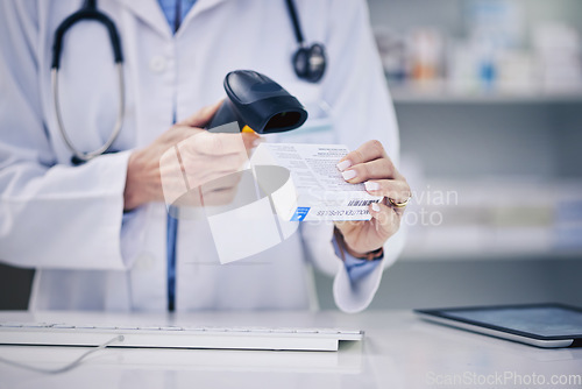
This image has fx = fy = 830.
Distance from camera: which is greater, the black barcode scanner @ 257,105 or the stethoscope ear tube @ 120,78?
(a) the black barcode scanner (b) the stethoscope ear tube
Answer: b
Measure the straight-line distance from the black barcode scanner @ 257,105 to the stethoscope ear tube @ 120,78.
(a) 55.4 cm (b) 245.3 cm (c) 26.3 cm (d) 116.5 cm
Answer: c
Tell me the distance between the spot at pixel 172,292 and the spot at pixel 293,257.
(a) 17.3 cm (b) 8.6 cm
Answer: a
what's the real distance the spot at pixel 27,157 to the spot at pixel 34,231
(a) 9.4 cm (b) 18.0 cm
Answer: a
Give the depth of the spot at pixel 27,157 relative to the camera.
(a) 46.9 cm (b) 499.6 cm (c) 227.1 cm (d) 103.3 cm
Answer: d
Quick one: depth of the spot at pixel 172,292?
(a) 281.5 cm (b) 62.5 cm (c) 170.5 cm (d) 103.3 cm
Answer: d
